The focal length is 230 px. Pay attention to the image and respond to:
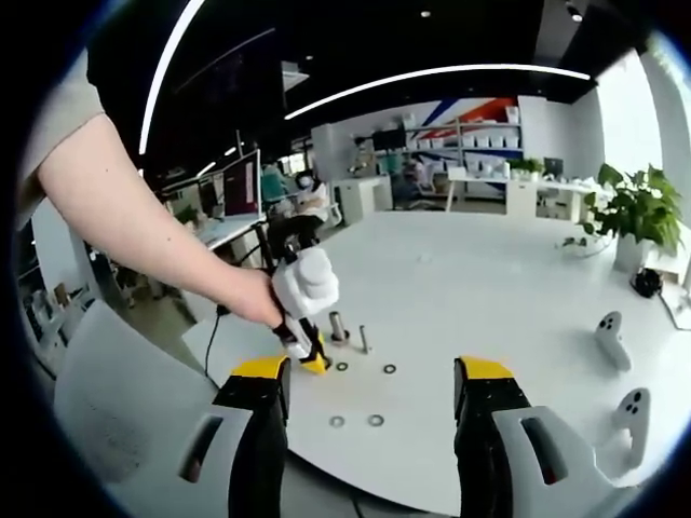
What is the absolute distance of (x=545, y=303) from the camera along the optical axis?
1.236 feet

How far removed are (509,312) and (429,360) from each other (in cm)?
20.5

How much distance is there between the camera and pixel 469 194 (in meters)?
4.821

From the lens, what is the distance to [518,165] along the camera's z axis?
8.443 ft

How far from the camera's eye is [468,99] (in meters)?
4.020

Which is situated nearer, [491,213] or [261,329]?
[261,329]

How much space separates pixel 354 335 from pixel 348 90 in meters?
4.584

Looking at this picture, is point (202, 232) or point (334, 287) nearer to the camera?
point (334, 287)

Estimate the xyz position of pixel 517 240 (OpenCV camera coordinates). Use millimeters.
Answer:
(560, -70, 698)

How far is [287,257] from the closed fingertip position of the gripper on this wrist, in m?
0.192

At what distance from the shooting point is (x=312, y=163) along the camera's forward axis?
18.906 feet

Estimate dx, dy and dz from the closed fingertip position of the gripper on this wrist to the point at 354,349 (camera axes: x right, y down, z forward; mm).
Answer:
(-28, 103, 255)

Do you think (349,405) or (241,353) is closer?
(349,405)

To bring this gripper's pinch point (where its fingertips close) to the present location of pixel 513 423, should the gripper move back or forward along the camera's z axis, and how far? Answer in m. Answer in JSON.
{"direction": "back", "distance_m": 0.082}

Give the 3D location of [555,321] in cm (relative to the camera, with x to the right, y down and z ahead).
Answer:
(38.0, 12.3, 32.3)

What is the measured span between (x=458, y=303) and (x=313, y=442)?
0.380 metres

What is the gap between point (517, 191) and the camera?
232.3cm

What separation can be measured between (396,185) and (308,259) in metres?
4.323

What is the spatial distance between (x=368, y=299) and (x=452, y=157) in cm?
530.5

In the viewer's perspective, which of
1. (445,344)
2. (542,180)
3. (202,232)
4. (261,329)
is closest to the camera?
(445,344)

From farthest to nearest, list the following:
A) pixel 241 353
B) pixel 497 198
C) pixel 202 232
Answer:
pixel 497 198 → pixel 202 232 → pixel 241 353

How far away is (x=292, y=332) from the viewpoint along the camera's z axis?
0.282 metres

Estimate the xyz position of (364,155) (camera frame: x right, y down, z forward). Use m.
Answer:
(0.006, -2.151, 4.426)

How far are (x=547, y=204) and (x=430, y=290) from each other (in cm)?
466.5

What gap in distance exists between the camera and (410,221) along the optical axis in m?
1.067

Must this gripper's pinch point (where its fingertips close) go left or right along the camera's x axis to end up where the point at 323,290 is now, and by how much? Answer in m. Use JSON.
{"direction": "left", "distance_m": 0.058}

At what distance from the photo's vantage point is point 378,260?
2.337 ft
